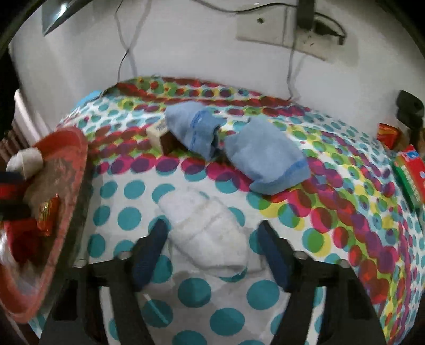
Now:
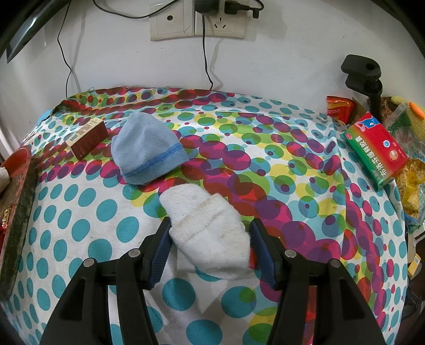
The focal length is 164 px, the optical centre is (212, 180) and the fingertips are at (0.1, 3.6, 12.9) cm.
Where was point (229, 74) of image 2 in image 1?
[307, 89]
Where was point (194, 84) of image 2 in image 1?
[273, 92]
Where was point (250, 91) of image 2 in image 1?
[322, 109]
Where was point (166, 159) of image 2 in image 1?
[294, 172]
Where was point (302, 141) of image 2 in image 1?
[367, 165]
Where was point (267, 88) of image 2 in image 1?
[335, 108]
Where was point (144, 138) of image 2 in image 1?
[276, 148]
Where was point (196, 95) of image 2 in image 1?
[278, 105]
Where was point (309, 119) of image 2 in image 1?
[367, 143]
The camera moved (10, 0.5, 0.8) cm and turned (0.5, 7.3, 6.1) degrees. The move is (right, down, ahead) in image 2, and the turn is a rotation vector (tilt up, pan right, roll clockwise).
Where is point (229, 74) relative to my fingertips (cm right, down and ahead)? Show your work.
Match in image 1: (307, 89)
Lens distortion: too large to triangulate
Depth by eye ≈ 25.2 cm
Right of the camera ≈ 3.1 cm
Down from the camera ≈ -19.4 cm
Offset = (right, down, depth) - fingertips = (3.1, -19.4, 25.2) - (0.1, 3.6, 12.9) = (3.0, -23.0, 12.3) cm
Between the fingers? no
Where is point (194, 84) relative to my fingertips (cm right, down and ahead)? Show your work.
Match in image 1: (273, 92)
Lens distortion: too large to triangulate
Depth by eye ≈ 27.5 cm
Right of the camera ≈ -3.5 cm
Down from the camera ≈ -18.4 cm
Offset = (right, down, depth) - fingertips = (-3.5, -18.4, 27.5) - (0.1, 3.6, 12.9) = (-3.6, -22.0, 14.6) cm
Between the fingers? no
